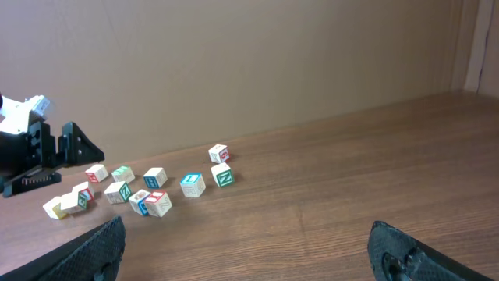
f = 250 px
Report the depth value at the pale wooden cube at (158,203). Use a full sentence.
Seen from the camera, the pale wooden cube at (158,203) lies at a depth of 41cm.
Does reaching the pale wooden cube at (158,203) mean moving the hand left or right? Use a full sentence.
The side of the gripper that the pale wooden cube at (158,203) is on is the left.
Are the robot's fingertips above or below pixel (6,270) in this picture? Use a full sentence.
In the picture, the robot's fingertips are above pixel (6,270).
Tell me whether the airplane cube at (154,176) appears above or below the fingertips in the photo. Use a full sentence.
The airplane cube at (154,176) appears above the fingertips in the photo.
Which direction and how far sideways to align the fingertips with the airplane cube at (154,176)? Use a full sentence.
Lining my fingers up with the airplane cube at (154,176) takes a sideways move of 18cm left.
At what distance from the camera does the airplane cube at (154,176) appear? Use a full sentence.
The image puts the airplane cube at (154,176) at a depth of 49cm.
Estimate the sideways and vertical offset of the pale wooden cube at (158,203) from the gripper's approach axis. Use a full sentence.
The sideways and vertical offset from the gripper's axis to the pale wooden cube at (158,203) is 15cm left and 19cm down.
